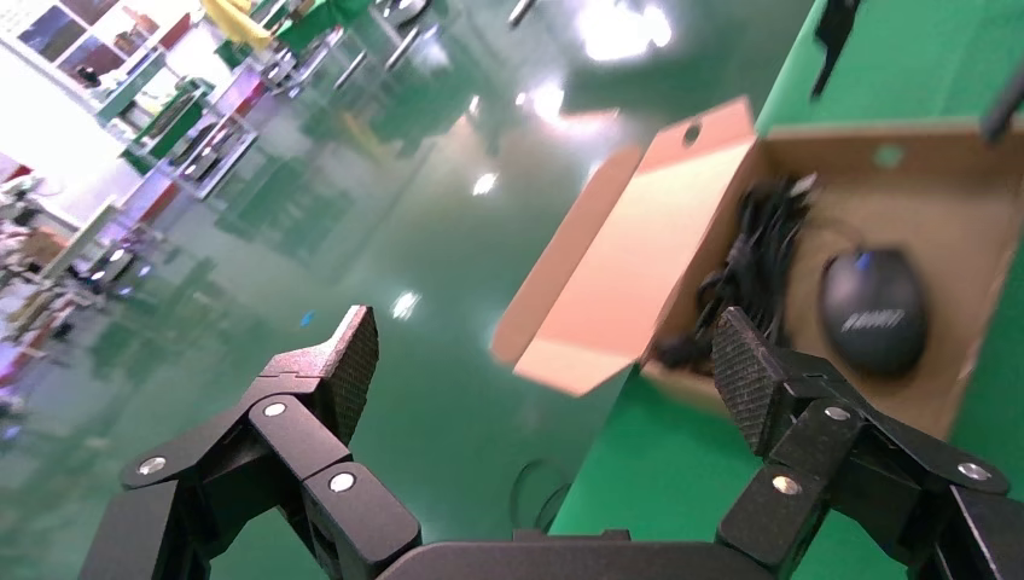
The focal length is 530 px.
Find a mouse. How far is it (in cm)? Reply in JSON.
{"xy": [872, 311], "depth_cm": 33.5}
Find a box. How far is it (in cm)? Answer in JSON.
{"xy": [919, 186], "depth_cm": 39.7}
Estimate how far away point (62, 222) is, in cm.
510.8
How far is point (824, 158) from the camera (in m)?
0.444
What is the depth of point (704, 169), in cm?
50.8
